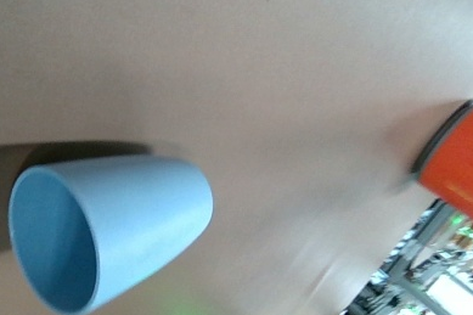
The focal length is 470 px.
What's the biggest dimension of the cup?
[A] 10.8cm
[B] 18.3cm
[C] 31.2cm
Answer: [A] 10.8cm
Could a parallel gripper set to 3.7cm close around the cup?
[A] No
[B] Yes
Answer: [A] No
